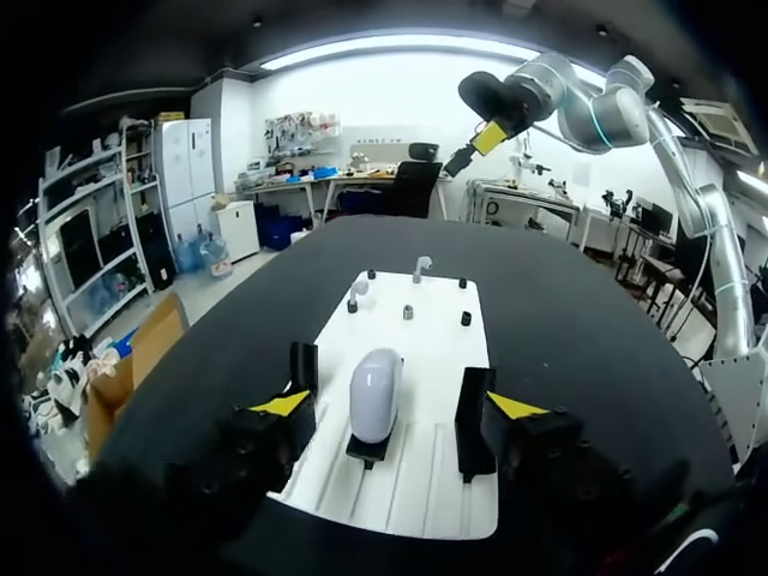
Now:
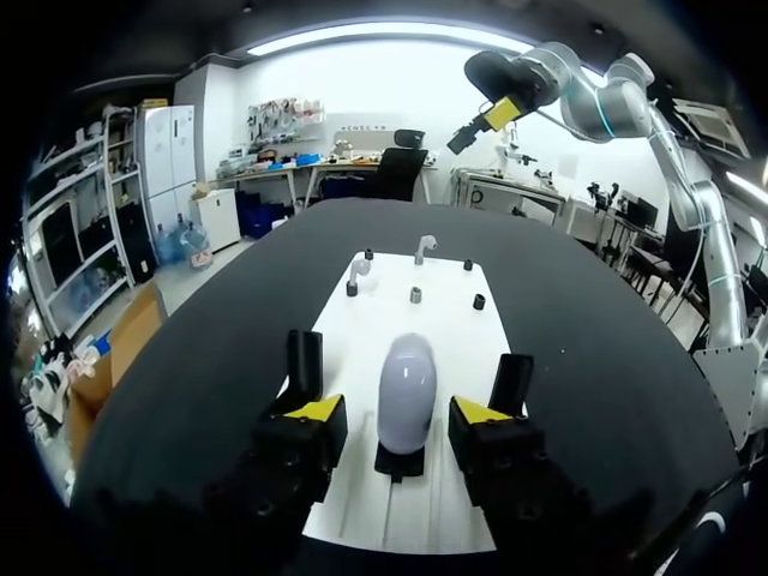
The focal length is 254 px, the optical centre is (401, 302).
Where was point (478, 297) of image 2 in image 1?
[465, 314]
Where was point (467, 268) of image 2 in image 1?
[462, 286]
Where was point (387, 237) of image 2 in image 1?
[391, 256]
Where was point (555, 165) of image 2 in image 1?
[568, 173]
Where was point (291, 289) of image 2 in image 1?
[300, 305]
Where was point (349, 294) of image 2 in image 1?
[350, 311]
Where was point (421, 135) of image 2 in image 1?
[435, 147]
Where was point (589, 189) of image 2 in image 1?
[604, 196]
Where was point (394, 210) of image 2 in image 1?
[399, 230]
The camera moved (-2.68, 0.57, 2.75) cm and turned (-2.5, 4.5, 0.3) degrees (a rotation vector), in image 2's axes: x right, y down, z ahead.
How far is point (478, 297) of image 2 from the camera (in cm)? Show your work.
Match in image 1: (465, 314)
Lens distortion: small
Corrected for the turn = (465, 314) rotated by (2.5, -4.5, -0.3) degrees = (444, 303)
Shift in x = 444 - 478 = -34 px
Pixels from centre = 444 - 401 = 43 px
Depth = (focal length × move right - pixels from centre × move ahead) / shift = (254 × (-2.68) - 43 × 2.75) / (-34) = (-680.72 - 118.25) / (-34) = -798.97 / (-34) = 23.5 cm
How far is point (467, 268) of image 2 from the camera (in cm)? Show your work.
Match in image 1: (462, 286)
Lens distortion: small
Corrected for the turn = (462, 286) rotated by (2.5, -4.5, -0.3) degrees = (441, 275)
Shift in x = 441 - 467 = -26 px
Pixels from centre = 441 - 401 = 40 px
Depth = (focal length × move right - pixels from centre × move ahead) / shift = (254 × (-2.68) - 40 × 2.75) / (-26) = (-680.72 - 110) / (-26) = -790.72 / (-26) = 30.4 cm
